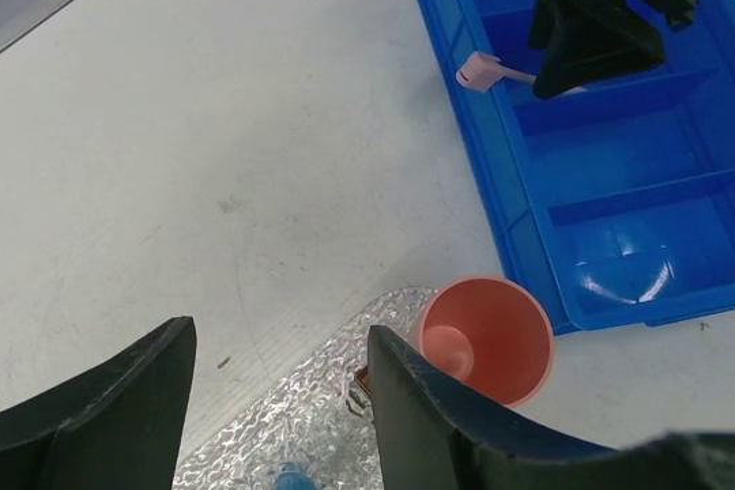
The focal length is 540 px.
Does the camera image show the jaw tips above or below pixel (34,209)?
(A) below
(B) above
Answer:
A
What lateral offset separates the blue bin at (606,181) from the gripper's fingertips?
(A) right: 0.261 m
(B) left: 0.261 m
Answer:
A
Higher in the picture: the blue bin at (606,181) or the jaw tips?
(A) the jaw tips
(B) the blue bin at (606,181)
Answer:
B
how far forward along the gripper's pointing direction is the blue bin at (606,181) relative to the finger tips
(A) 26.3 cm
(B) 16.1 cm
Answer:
A
